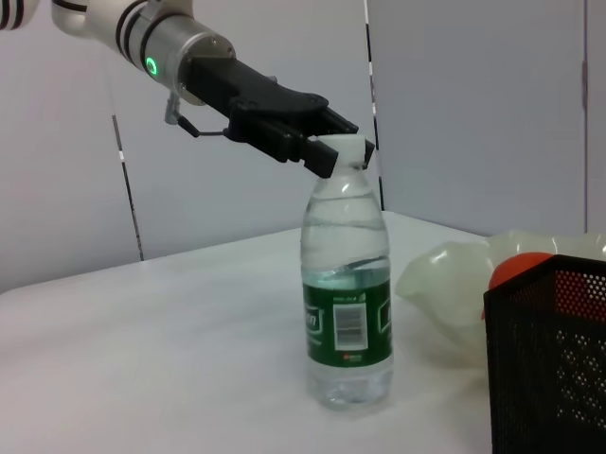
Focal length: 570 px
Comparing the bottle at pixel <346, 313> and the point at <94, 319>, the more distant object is the point at <94, 319>.
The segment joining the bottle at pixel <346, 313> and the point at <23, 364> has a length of 33 cm.
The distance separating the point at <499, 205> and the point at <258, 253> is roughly 33 cm.
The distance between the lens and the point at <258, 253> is 80 cm.
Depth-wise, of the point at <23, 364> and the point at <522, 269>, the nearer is the point at <522, 269>.
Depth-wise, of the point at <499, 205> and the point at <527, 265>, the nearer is the point at <527, 265>.
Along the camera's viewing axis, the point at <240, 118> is 38 cm out.
